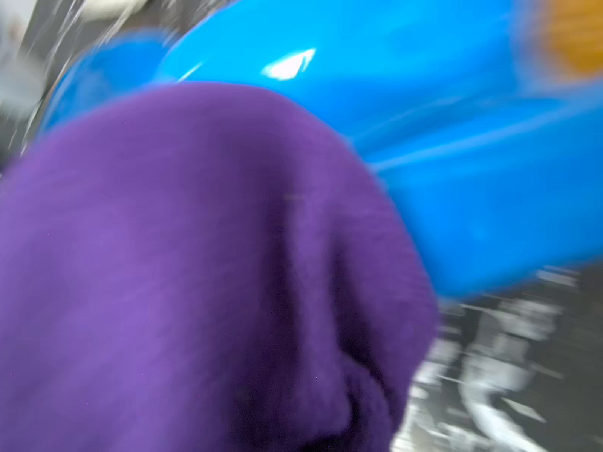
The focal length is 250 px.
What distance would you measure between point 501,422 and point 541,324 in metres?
0.058

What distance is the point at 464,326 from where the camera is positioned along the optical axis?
16.3 centimetres

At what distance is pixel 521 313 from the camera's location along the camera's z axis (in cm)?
15.5

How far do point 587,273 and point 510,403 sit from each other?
83mm

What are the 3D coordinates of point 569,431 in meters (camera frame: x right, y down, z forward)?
(0.146, 0.105, 0.141)

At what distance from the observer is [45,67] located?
0.381 meters

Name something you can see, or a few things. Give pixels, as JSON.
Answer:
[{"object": "purple cloth", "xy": [197, 274]}]

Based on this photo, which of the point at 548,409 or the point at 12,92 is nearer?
the point at 548,409

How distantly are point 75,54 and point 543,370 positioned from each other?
60.0cm

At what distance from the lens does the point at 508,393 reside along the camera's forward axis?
15.1 centimetres

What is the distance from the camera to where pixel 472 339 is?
160mm

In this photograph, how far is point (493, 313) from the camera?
0.522 ft

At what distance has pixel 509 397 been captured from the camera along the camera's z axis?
0.150 metres

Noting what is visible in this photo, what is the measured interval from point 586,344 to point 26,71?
64.4 cm

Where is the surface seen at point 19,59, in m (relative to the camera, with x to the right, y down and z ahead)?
(-0.395, -0.217, 0.345)

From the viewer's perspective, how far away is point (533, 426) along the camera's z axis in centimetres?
14.5

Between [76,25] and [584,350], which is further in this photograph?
[76,25]
